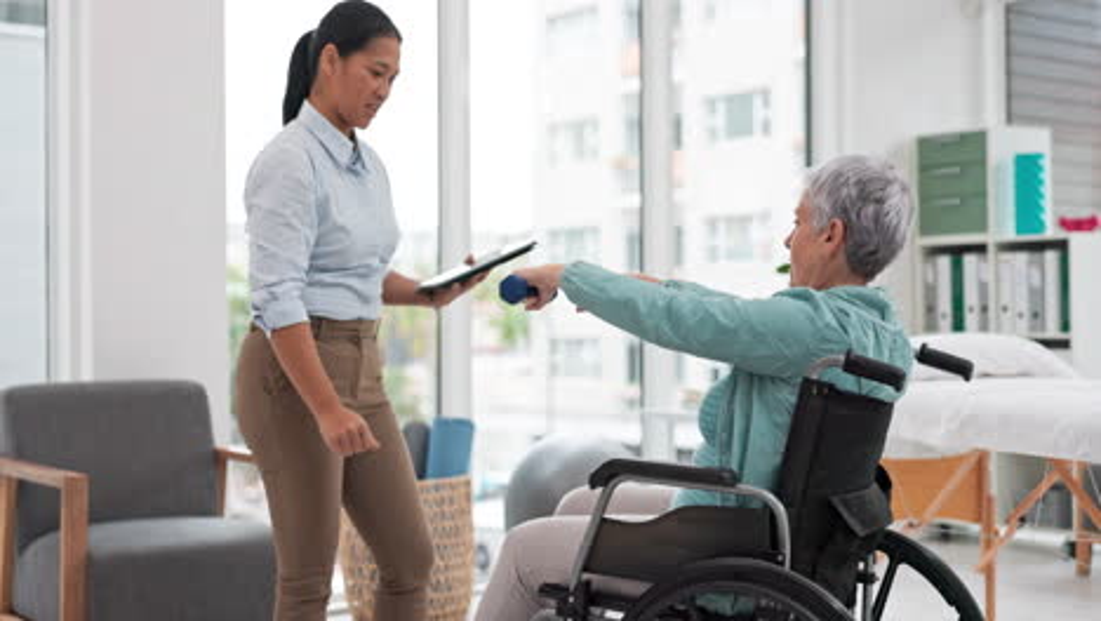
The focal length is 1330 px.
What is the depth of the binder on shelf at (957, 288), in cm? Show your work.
Edge pixels: (957, 253), (958, 331)
Actual span ≈ 30.2 cm
Span in pixels = √((958 - 957)² + (331 - 253)²) = 78 px
Depth = focal length × actual span / span in pixels = 1330 × 30.2 / 78 = 514.9 cm
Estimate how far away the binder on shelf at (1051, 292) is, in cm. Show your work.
Edge pixels: (1052, 249), (1053, 335)
Actual span ≈ 31.6 cm
Span in pixels = √((1053 - 1052)² + (335 - 249)²) = 86 px
Depth = focal length × actual span / span in pixels = 1330 × 31.6 / 86 = 488.7 cm
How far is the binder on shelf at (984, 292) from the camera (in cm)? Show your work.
Edge pixels: (983, 252), (984, 331)
Actual span ≈ 30.0 cm
Span in pixels = √((984 - 983)² + (331 - 252)²) = 79 px
Depth = focal length × actual span / span in pixels = 1330 × 30.0 / 79 = 505.1 cm
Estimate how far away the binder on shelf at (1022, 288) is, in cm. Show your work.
Edge pixels: (1020, 252), (1022, 335)
Actual span ≈ 30.8 cm
Span in pixels = √((1022 - 1020)² + (335 - 252)²) = 83 px
Depth = focal length × actual span / span in pixels = 1330 × 30.8 / 83 = 493.5 cm
